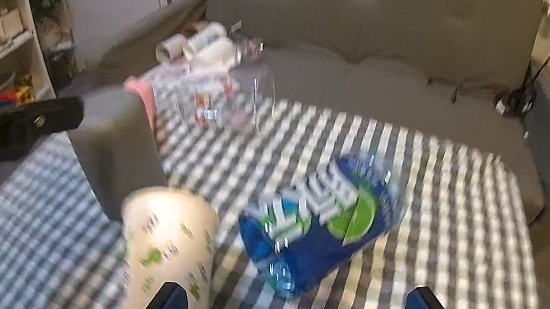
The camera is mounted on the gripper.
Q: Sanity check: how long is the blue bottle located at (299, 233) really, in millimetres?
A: I'd put the blue bottle located at (299, 233) at 117 mm.
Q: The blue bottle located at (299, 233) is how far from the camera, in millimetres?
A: Looks like 182 mm.
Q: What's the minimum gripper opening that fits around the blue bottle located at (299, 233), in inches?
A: roughly 2.3 in
